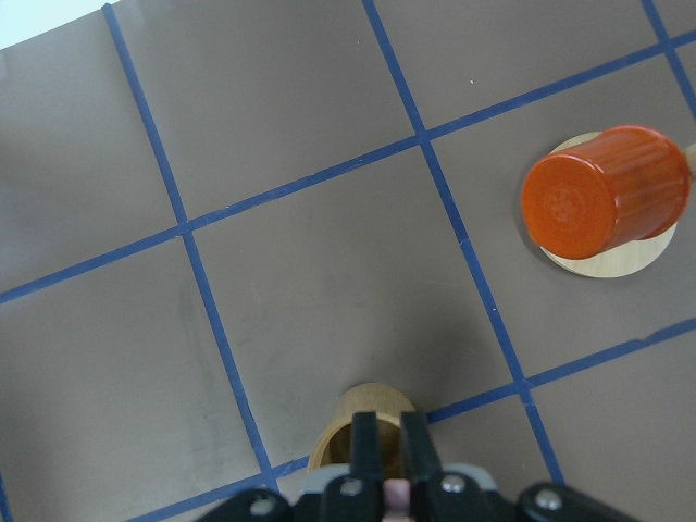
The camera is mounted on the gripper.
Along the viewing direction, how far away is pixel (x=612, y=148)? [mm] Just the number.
296
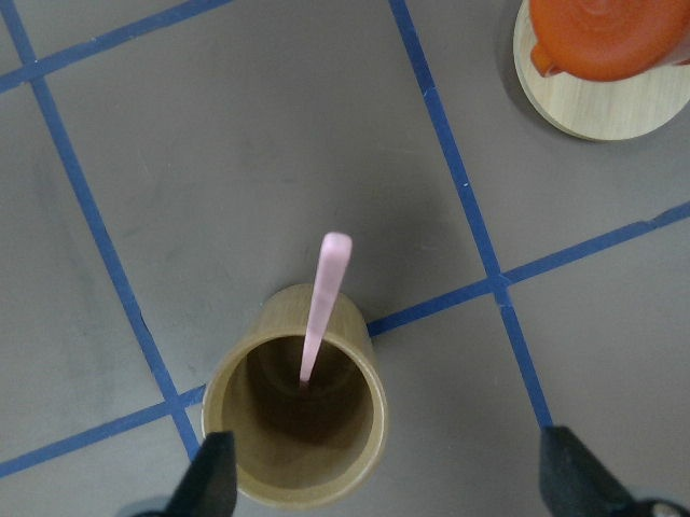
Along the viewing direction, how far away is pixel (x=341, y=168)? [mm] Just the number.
334
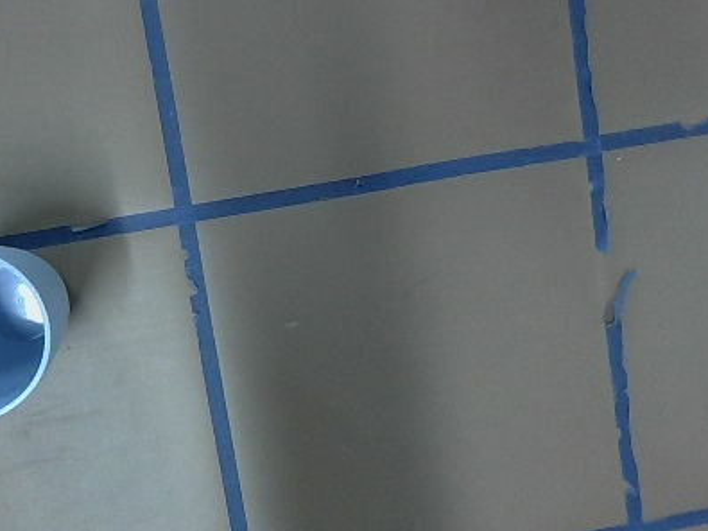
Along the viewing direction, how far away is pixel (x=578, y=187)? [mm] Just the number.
504
